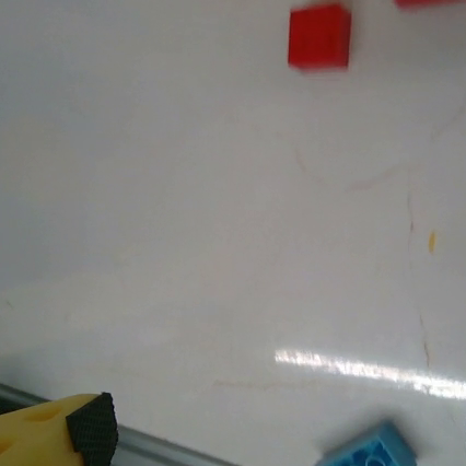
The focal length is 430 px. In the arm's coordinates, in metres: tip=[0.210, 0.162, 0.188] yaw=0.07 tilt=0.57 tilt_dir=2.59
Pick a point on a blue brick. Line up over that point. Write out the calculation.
Blue brick: at (374, 464)
Going straight down, the gripper lands at: (434, 281)
Error right in the image ≈ -0.027 m
Error up in the image ≈ -0.115 m
Image right, in the arm's axes = (cos(yaw), sin(yaw)) = (cos(0.07), sin(0.07)) = (0.998, 0.070)
Image up, in the arm's axes = (-sin(yaw), cos(yaw)) = (-0.070, 0.998)
Move = error right * image right + error up * image up = -0.027 * (0.998, 0.070) + (-0.115) * (-0.070, 0.998) = (-0.019, -0.117) m
New position = tip + move = (0.210, 0.162) + (-0.019, -0.117) = (0.191, 0.045) m
Length of the move = sqrt((-0.019)^2 + (-0.117)^2) = 0.119 m
Lined up to begin with (within 0.02 m)? 0.119 >= 0.02, so no
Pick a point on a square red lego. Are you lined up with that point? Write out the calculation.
Square red lego: at (318, 27)
Going straight down, the gripper lands at: (434, 281)
Error right in the image ≈ -0.067 m
Error up in the image ≈ 0.145 m
Image right, in the arm's axes = (cos(yaw), sin(yaw)) = (cos(0.07), sin(0.07)) = (0.998, 0.070)
Image up, in the arm's axes = (-sin(yaw), cos(yaw)) = (-0.070, 0.998)
Move = error right * image right + error up * image up = -0.067 * (0.998, 0.070) + 0.145 * (-0.070, 0.998) = (-0.077, 0.140) m
New position = tip + move = (0.210, 0.162) + (-0.077, 0.140) = (0.133, 0.302) m
Length of the move = sqrt((-0.077)^2 + 0.140^2) = 0.160 m
Lined up (within 0.02 m)? 0.160 >= 0.02, so no
